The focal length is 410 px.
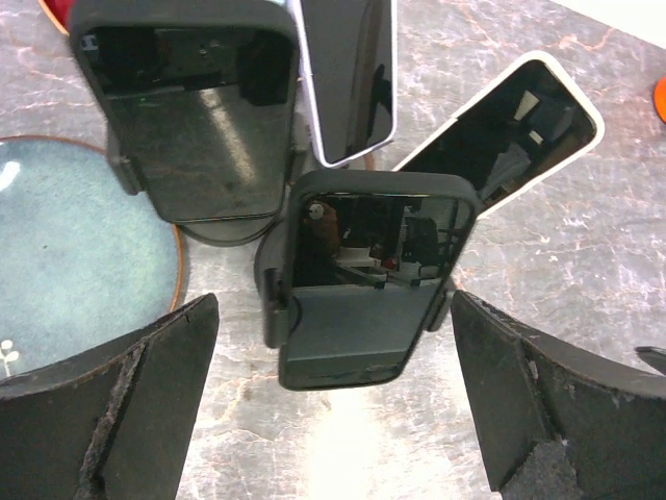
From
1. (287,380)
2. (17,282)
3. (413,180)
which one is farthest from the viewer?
(17,282)

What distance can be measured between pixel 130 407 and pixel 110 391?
0.033ft

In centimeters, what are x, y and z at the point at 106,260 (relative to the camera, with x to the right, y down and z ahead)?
(-19.5, 0.8, 34.0)

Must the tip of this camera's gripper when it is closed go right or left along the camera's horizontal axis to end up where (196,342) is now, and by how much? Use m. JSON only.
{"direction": "left", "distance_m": 0.043}

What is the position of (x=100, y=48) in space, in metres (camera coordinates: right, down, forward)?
(-0.075, -0.064, 0.127)

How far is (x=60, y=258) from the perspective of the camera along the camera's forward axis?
33.2 centimetres

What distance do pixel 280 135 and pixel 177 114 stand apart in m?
0.046

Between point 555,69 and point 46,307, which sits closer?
point 555,69

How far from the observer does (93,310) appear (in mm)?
332

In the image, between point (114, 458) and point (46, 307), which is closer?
point (114, 458)

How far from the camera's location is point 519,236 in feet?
1.529

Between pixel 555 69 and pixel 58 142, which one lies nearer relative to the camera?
pixel 555 69

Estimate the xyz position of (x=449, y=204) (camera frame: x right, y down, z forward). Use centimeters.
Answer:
(4.1, -1.7, 15.2)

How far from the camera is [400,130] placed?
1.463 ft

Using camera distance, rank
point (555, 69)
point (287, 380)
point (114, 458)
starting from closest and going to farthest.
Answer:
point (114, 458)
point (287, 380)
point (555, 69)

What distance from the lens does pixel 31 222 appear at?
0.329 metres

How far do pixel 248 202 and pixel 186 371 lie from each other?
0.458ft

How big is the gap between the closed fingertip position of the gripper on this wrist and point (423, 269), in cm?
4.9

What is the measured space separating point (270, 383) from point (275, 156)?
0.776ft

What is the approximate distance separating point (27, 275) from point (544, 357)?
1.238 feet

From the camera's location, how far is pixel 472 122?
289 mm

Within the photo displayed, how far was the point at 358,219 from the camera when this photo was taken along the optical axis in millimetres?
151

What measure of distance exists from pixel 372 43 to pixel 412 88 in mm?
186

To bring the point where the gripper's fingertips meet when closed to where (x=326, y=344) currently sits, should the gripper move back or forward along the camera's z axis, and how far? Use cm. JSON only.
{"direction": "forward", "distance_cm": 6.1}

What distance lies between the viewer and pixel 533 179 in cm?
29.0

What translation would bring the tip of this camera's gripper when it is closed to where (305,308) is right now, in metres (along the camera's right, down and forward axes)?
(-0.014, 0.007, 0.037)

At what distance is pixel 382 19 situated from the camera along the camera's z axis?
0.278 metres
